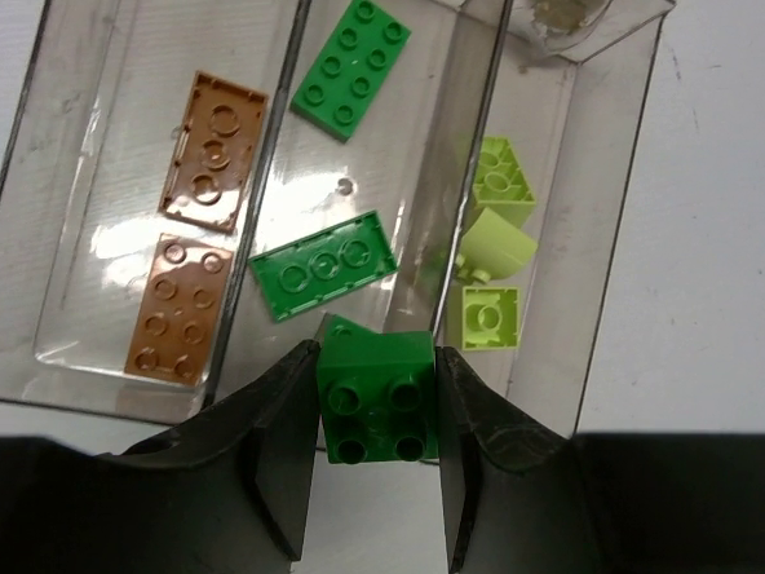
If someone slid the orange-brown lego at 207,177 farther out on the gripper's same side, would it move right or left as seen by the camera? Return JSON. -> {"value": "left"}
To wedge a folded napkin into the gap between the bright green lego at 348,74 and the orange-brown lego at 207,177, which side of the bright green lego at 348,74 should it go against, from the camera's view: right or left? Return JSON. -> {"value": "left"}
